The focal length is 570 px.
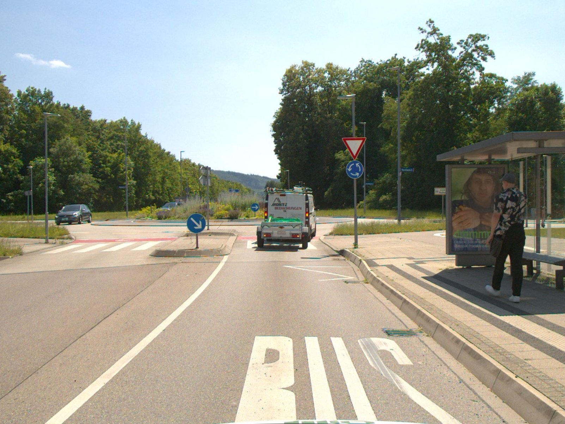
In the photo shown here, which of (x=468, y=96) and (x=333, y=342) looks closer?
(x=333, y=342)

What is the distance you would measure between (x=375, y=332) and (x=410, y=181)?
59.7 m

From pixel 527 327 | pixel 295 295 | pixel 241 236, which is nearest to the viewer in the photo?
pixel 527 327

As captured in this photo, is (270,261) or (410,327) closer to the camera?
(410,327)

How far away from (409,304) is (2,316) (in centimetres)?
599

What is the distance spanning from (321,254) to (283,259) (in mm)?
1820

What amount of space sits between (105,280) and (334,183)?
68.0m

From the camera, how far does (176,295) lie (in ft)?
32.7

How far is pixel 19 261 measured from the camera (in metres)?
17.5

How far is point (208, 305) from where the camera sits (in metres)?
9.04

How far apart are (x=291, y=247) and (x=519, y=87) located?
48.4m

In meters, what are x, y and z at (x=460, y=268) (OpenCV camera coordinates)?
(3.86, 1.16, 12.27)

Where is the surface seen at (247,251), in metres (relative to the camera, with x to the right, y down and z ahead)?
(-1.15, 1.25, 18.76)

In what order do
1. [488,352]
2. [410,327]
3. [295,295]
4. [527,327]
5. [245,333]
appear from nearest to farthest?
1. [488,352]
2. [527,327]
3. [245,333]
4. [410,327]
5. [295,295]

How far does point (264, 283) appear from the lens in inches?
461

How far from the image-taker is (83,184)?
247 feet

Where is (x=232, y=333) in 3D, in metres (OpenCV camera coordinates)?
(-0.61, 1.42, 7.02)

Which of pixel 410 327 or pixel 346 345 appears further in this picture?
pixel 410 327

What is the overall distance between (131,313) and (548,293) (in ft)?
20.4

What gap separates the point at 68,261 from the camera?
17004mm

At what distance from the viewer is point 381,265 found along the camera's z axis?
13.7 m

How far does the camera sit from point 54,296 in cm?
1030

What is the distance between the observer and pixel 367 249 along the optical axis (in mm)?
17377
